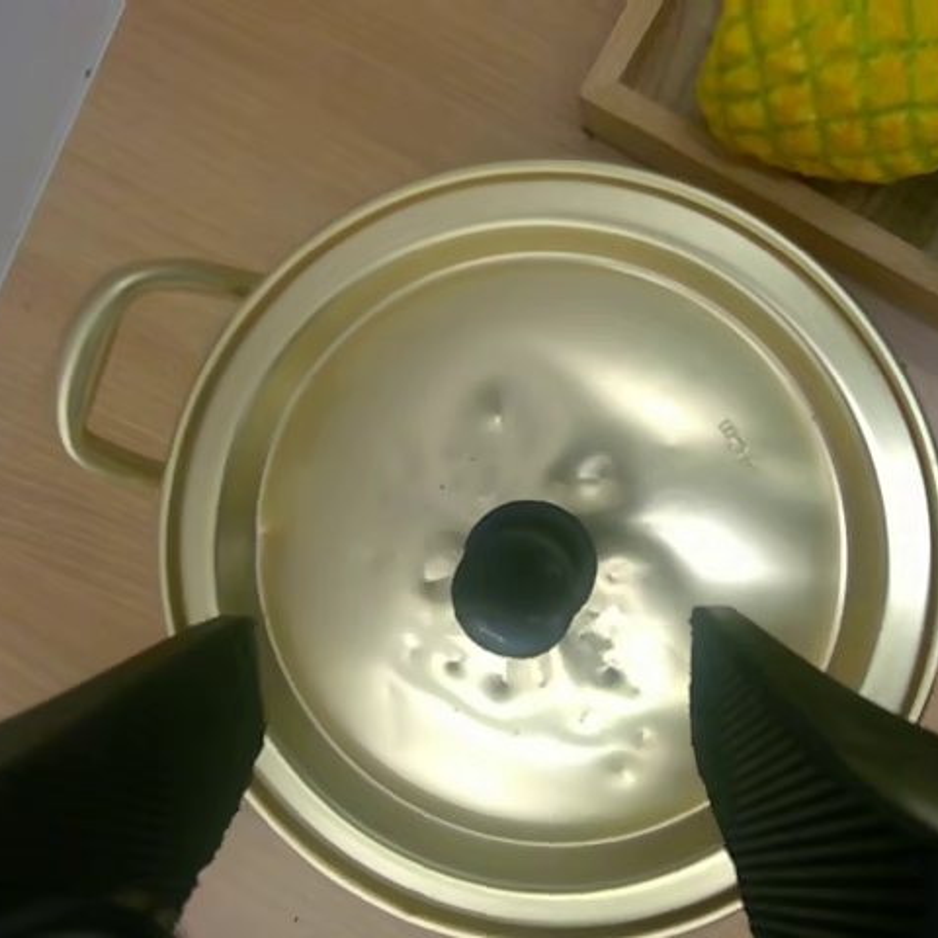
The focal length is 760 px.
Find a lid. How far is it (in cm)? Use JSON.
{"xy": [585, 341], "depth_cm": 16.2}
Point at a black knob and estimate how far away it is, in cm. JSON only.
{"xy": [524, 575], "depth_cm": 13.7}
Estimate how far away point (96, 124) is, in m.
0.241
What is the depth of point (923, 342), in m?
0.222
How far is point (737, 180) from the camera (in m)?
0.201
